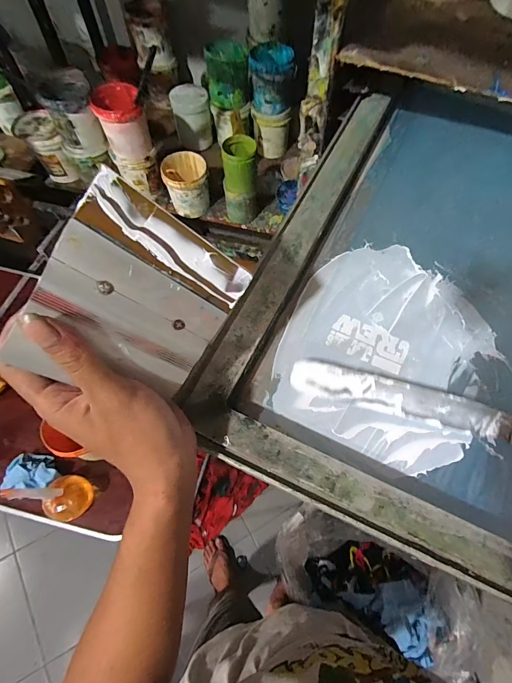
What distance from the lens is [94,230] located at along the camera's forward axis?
0.198 m

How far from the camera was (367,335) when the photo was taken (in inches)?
13.51

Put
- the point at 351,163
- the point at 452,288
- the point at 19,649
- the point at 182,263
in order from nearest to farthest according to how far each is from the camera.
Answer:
the point at 182,263, the point at 452,288, the point at 351,163, the point at 19,649

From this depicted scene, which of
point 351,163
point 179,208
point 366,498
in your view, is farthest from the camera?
point 179,208

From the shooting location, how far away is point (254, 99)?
108.7 centimetres

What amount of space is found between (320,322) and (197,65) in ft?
4.604

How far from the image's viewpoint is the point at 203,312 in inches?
9.36

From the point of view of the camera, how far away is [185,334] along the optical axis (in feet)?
0.782

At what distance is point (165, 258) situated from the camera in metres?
0.216

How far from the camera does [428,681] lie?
10.64 inches

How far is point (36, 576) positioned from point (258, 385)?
1.538m

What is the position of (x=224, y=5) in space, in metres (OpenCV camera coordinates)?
(-0.088, -1.016, 1.159)

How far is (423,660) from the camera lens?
80.9 centimetres

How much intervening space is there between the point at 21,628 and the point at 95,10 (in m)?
2.157

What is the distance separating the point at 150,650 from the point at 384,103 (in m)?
0.630

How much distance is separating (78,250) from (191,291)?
0.066 metres

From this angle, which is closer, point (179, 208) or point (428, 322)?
point (428, 322)

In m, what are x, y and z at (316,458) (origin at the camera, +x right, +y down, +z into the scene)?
(0.050, 0.097, 0.266)

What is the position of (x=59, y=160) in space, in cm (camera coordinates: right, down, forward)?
(-56.9, -51.5, 108.9)

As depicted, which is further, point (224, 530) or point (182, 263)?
point (224, 530)

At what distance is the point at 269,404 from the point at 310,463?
0.069 metres

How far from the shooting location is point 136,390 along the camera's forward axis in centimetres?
21.6

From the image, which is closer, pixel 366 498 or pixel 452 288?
pixel 366 498
